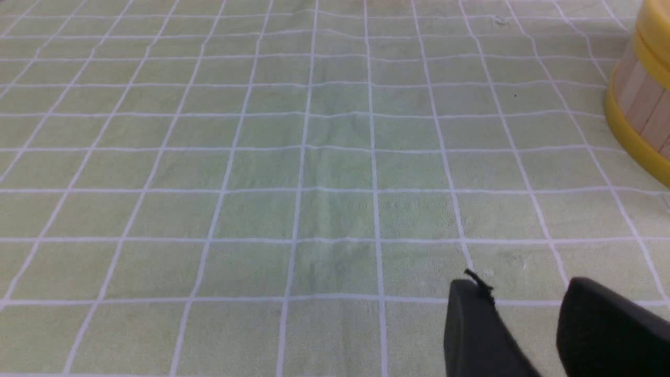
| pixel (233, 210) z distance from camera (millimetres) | 311 |
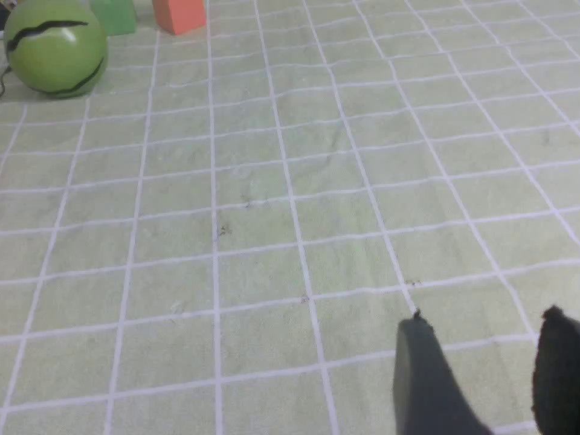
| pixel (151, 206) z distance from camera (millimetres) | 338 |
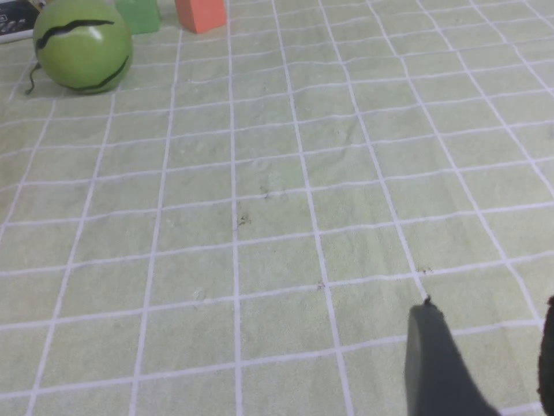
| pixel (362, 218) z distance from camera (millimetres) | 309 |
